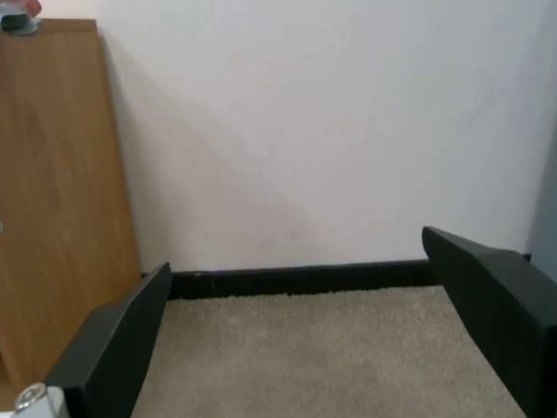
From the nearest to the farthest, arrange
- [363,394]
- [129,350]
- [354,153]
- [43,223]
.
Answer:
1. [129,350]
2. [43,223]
3. [363,394]
4. [354,153]

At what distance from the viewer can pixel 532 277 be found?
3.43 inches

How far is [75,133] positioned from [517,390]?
1.774 feet

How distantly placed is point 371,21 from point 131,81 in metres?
0.432

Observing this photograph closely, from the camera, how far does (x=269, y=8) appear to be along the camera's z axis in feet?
1.732

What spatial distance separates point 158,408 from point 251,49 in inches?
19.02

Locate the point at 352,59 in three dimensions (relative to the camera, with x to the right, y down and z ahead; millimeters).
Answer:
(133, -200, 557)

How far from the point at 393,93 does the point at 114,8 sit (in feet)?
1.647

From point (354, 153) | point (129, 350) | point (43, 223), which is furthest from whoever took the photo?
point (354, 153)

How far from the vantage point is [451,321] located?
2.089 ft

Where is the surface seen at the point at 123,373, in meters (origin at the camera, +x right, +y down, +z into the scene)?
(-0.047, 0.038, 0.094)

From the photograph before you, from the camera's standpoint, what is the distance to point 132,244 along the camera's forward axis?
0.642 metres

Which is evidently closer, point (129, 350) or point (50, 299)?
point (129, 350)

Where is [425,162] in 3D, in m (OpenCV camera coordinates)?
(0.291, -0.069, 0.620)

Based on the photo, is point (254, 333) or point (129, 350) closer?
point (129, 350)

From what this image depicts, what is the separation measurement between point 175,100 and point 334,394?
480mm

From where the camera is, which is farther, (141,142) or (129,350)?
(141,142)

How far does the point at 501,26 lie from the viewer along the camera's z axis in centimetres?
54.6

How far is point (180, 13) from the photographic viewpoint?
526 millimetres

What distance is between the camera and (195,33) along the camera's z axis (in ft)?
1.760

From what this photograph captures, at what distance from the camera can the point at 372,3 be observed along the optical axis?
53.0cm

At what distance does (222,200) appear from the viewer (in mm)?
635

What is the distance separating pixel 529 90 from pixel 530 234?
24.1 centimetres
